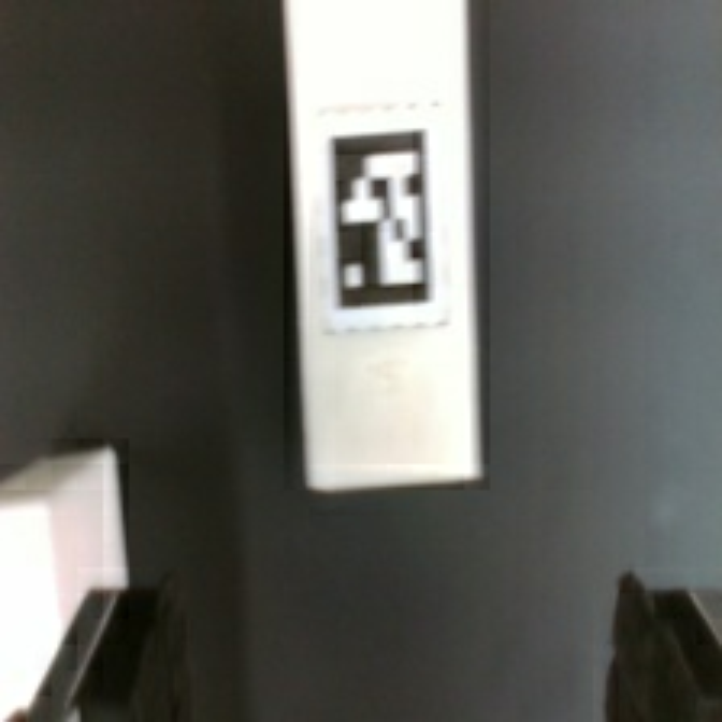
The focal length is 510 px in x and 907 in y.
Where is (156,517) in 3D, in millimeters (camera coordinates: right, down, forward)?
(-59, 26, 144)

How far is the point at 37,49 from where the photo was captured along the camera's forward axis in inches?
5.32

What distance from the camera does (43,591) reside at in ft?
0.38

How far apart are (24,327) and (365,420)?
101 millimetres

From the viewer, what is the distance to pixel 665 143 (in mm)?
136

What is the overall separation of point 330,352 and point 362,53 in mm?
34

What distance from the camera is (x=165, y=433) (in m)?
0.14

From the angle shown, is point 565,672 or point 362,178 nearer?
point 362,178

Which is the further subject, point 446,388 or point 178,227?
point 178,227

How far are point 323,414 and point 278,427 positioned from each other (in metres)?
0.04

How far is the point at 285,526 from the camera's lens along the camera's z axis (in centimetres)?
14.3

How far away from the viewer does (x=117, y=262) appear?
0.14 m

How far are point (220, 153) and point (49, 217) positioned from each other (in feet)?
0.16

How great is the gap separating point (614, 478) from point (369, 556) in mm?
69

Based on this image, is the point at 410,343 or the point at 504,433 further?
the point at 504,433

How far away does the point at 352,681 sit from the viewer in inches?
5.74

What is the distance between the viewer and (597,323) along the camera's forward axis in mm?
139

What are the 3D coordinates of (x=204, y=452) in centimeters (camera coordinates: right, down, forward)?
(-4.5, 1.5, 14.2)

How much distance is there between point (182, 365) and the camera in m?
0.14

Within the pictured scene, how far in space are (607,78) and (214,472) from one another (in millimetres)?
122

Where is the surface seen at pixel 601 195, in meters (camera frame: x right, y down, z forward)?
(0.063, -0.024, 0.137)
